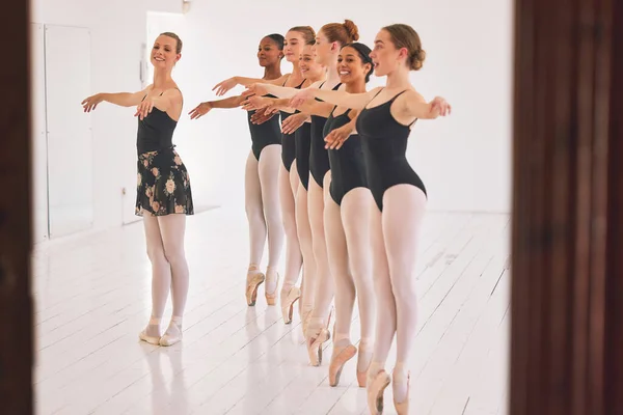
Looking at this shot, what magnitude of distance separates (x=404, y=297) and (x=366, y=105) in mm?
865

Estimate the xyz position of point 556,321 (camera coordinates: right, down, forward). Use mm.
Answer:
(336, 156, 2651)

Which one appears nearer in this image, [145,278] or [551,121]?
[551,121]

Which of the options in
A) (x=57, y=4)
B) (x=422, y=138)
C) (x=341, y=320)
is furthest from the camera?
(x=422, y=138)

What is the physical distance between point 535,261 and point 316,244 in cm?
695

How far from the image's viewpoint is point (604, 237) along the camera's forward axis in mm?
2649

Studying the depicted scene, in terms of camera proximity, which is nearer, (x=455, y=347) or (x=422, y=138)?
(x=455, y=347)

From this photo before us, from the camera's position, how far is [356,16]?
2212 centimetres

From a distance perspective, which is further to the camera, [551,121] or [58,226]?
[58,226]

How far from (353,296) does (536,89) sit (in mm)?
6188

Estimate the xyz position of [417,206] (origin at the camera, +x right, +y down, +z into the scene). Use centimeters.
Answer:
(40, 0, 722)

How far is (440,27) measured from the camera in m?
21.7

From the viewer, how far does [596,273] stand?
2.65 metres

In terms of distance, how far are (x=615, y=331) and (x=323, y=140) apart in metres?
6.71

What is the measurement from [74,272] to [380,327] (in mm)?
7239

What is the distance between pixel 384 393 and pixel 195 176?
48.5 feet

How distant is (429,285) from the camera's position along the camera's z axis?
13.6 meters

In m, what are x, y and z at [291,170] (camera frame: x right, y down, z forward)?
(-0.11, -0.21, 10.97)

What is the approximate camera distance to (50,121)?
56.1 ft

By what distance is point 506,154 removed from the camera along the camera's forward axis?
21.7m

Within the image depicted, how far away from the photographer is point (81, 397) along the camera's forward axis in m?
8.44

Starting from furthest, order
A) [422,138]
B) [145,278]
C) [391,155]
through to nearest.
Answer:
[422,138] → [145,278] → [391,155]

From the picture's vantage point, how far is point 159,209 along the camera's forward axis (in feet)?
32.1
